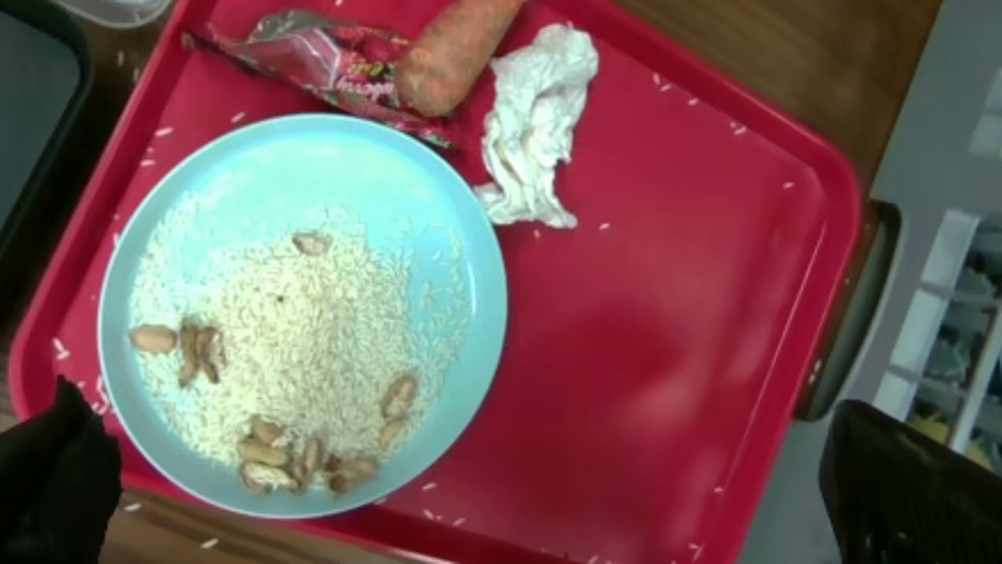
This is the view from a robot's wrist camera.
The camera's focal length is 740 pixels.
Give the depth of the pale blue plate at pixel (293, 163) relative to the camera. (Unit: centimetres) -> 34.1 cm
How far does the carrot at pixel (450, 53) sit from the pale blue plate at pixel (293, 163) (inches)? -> 3.5 in
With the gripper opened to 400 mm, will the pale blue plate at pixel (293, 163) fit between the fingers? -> yes
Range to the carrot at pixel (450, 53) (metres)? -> 0.336 m
